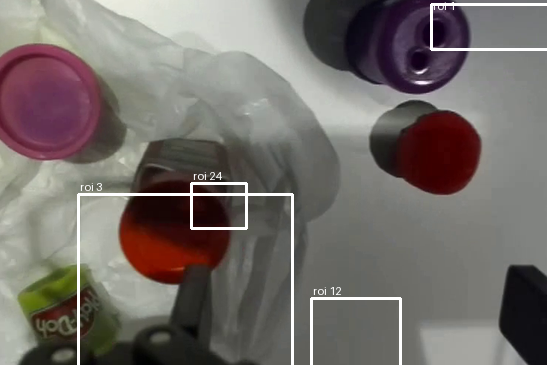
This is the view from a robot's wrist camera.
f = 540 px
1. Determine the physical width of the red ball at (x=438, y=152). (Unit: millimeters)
43 millimeters.
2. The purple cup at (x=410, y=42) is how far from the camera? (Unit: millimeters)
248 millimeters.
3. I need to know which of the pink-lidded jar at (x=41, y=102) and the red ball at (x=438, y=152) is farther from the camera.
The red ball.
